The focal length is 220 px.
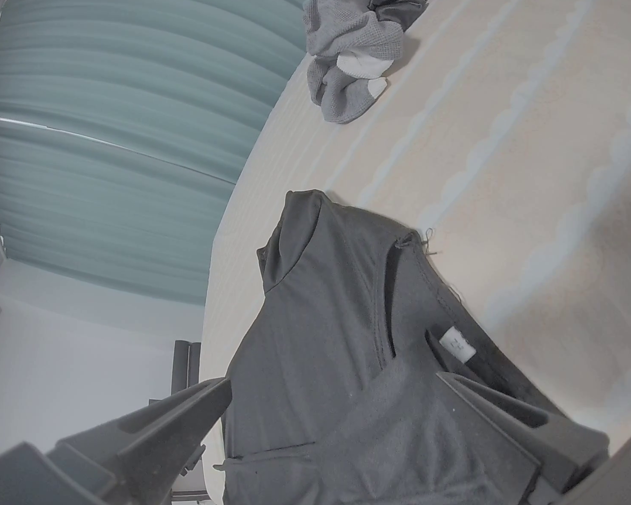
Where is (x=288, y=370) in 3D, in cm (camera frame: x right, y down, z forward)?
(-3.4, 14.5, 25.1)

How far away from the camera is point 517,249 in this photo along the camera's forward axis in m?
0.095

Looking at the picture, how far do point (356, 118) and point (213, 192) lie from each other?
1.551 meters

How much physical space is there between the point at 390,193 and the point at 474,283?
109 mm

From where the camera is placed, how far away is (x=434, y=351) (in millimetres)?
115

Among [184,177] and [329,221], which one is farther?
[184,177]

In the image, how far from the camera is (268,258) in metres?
0.360

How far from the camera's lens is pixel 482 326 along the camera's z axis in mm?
102

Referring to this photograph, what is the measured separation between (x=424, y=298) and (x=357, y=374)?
83 mm

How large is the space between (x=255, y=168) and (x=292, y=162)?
0.481 m

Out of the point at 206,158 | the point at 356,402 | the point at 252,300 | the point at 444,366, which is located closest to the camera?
the point at 444,366

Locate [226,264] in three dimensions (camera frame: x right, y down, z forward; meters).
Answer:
(-0.351, 0.044, 0.845)

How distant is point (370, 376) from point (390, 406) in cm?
2.9

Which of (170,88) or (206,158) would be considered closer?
(170,88)

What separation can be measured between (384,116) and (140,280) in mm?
2552

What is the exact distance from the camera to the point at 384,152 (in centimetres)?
21.1

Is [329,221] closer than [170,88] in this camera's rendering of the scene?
Yes

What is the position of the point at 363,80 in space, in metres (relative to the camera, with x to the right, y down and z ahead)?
(0.064, -0.243, 0.265)

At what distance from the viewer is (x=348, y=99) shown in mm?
292

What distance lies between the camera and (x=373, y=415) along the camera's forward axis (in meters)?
0.130

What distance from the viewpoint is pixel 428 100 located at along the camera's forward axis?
0.174 meters

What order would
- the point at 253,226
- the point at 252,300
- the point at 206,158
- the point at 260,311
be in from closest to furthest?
the point at 260,311
the point at 252,300
the point at 253,226
the point at 206,158

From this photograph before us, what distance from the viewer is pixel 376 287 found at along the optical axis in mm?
161
